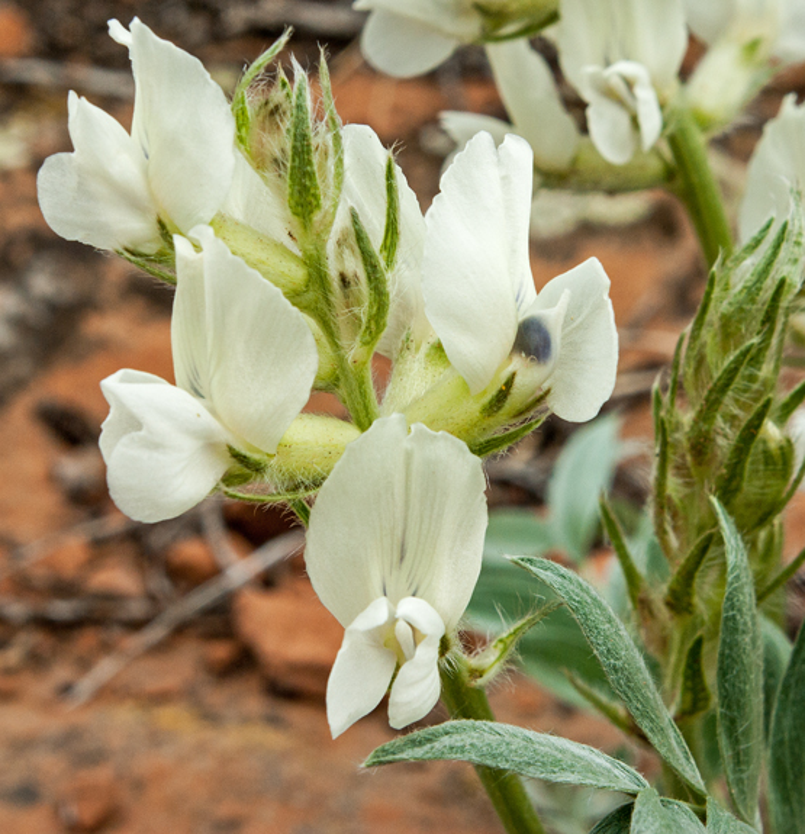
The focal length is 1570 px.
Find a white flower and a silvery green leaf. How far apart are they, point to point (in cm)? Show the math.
White flower: at (395, 563), depth ≈ 10.4 cm
Silvery green leaf: at (739, 675), depth ≈ 11.4 cm
Difference across the image ≈ 2.7 cm
Depth difference = 11.4 − 10.4 = 1.0 cm
Total distance = √(difference across the image² + depth difference²) = √(2.7² + 1.0²) = 2.9 cm
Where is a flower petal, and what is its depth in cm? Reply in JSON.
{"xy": [480, 256], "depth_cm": 10.4}
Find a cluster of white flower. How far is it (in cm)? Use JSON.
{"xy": [318, 319], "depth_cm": 10.9}
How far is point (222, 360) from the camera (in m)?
0.10
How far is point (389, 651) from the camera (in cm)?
10.2
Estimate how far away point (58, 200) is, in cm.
11.0
